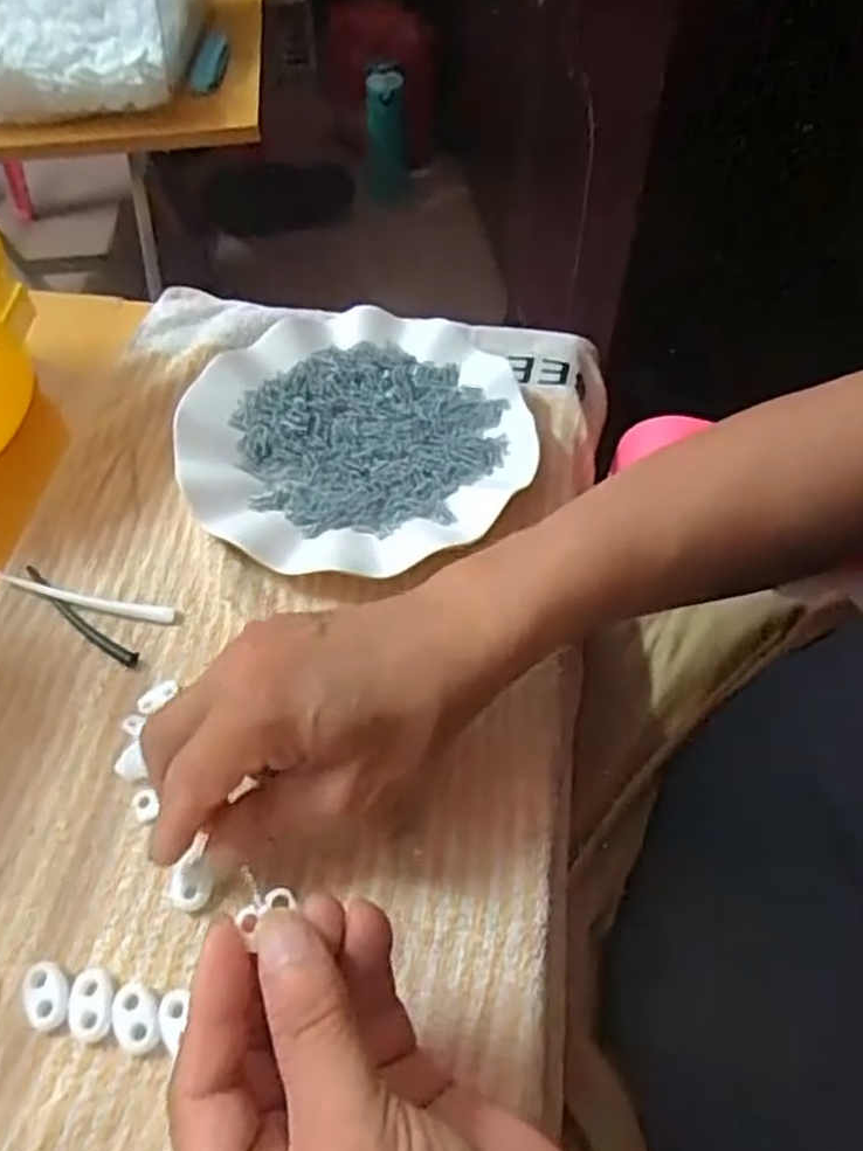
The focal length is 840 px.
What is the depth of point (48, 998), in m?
0.30
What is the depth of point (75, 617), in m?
0.40
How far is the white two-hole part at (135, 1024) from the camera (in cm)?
29.5
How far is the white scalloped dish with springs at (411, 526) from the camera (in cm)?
45.3
